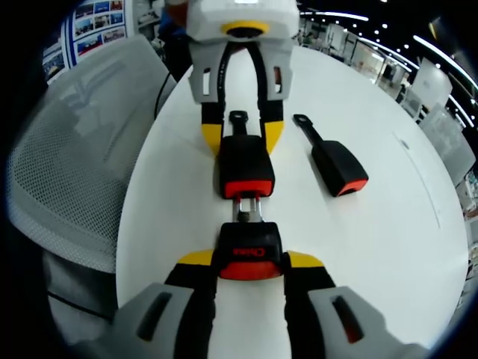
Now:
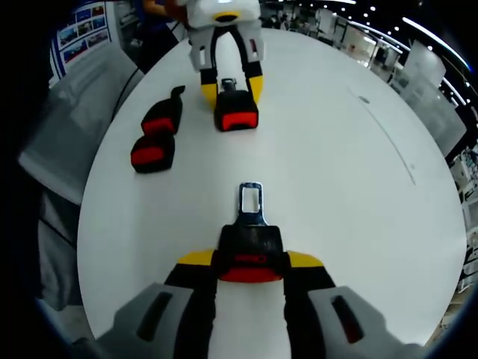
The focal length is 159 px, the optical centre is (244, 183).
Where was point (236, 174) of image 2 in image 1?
[346, 249]
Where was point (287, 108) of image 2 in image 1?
[364, 163]
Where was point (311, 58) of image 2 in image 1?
[351, 88]
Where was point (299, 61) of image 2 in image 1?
[346, 93]
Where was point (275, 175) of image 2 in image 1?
[371, 245]
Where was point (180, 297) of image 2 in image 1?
on the gripper
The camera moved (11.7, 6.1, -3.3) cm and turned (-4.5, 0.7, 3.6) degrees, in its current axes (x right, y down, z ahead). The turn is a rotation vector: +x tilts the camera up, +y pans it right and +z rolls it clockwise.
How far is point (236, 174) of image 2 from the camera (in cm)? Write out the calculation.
Match in image 1: (346, 249)
Lens distortion: too large to triangulate
Estimated depth: about 16.9 cm
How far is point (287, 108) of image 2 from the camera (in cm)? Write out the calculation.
Match in image 1: (364, 163)
Lens distortion: too large to triangulate
Estimated depth: about 22.8 cm
